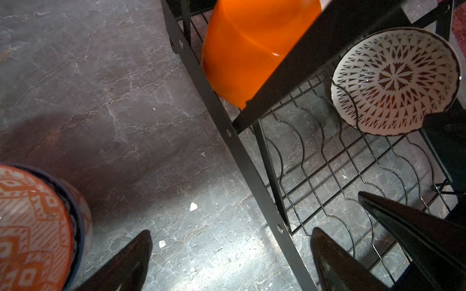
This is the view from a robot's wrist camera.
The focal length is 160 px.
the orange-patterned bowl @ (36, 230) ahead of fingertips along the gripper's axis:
4 cm
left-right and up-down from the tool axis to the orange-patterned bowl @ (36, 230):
Left 17 cm; down 4 cm
